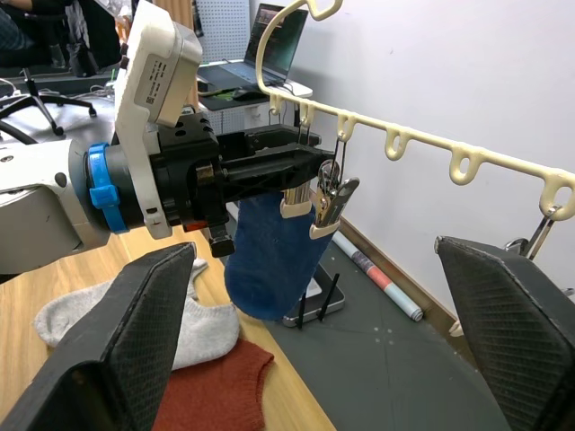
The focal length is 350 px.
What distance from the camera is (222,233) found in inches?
7.97

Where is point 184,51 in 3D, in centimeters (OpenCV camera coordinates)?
(-4.6, -7.3, 15.6)

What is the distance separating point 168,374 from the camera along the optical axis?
0.274 feet

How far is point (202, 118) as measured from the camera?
0.690 feet

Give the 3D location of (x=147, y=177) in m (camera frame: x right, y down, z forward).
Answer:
(-0.073, -0.019, 0.182)

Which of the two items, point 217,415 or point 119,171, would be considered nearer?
point 119,171

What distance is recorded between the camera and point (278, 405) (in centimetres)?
31.4

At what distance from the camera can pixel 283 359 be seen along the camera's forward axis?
0.358 meters

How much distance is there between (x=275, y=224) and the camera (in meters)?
0.274

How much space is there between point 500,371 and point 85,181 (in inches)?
8.06

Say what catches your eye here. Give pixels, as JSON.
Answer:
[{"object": "blue sock", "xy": [269, 255]}]

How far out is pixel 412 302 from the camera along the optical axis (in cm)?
116.1

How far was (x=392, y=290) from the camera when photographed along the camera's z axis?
119.9 centimetres

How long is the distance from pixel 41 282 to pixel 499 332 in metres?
0.482

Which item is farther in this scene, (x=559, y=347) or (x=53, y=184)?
(x=53, y=184)

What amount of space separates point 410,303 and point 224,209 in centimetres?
109.0

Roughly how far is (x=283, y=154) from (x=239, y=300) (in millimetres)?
192

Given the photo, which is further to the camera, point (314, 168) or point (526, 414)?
point (314, 168)
